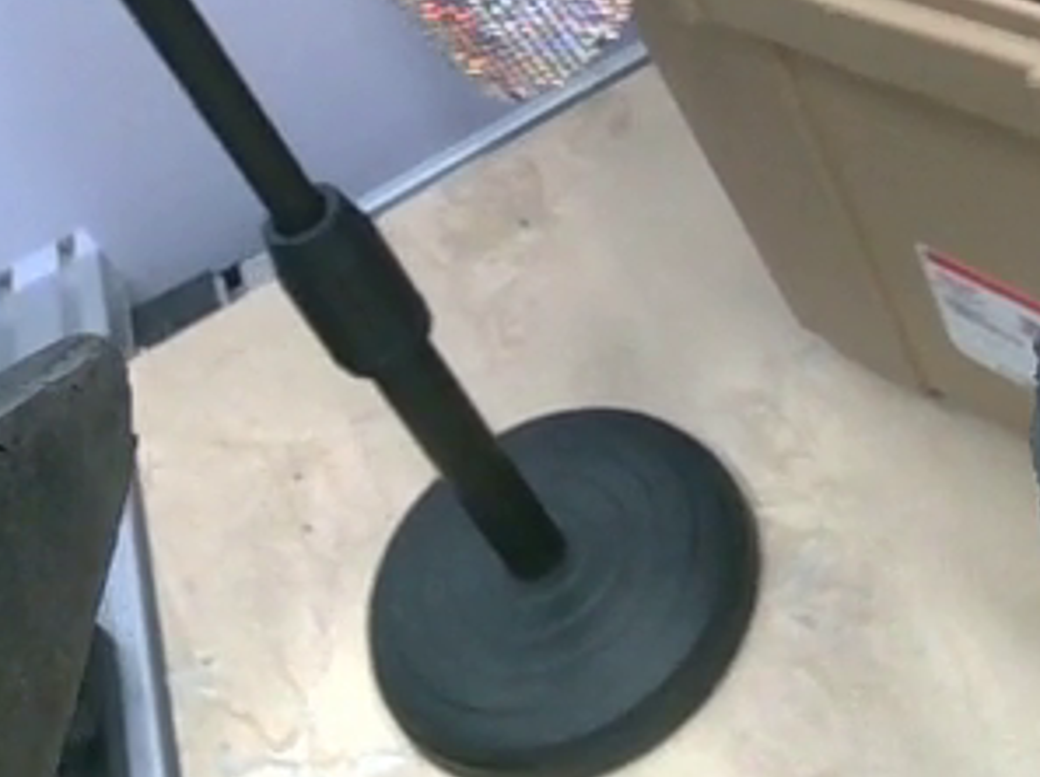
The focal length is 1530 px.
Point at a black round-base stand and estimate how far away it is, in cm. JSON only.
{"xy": [548, 670], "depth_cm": 37.7}
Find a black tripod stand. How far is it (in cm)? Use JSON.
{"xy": [569, 572], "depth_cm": 39.3}
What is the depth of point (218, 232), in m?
0.637
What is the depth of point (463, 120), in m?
0.636
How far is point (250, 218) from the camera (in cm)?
63.6
